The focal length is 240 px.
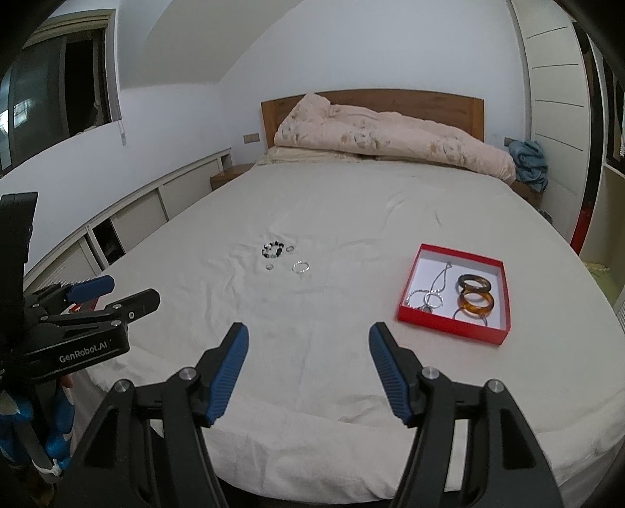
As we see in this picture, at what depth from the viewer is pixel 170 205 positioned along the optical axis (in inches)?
61.65

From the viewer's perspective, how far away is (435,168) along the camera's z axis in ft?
3.86

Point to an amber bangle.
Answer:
(475, 304)

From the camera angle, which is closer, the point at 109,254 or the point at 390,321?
the point at 390,321

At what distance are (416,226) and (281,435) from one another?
618 millimetres

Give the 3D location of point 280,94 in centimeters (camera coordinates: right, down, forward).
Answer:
(-24.4, -142.6, 165.4)

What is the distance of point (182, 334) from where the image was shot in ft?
1.32

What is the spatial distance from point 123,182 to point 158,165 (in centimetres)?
32.9

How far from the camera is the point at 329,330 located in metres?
0.39

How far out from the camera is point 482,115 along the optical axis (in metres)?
1.20

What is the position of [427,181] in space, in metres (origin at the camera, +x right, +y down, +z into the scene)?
(0.554, -0.384, 0.990)

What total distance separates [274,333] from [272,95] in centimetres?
203.1

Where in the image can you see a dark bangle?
(475,282)

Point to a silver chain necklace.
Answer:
(432, 291)

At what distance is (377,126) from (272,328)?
1470 millimetres

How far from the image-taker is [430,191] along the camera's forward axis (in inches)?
34.50

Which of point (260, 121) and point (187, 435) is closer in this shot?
point (187, 435)

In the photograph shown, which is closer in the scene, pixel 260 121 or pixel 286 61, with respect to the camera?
pixel 286 61

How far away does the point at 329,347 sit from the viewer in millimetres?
360

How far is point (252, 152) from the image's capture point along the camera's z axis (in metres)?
2.08
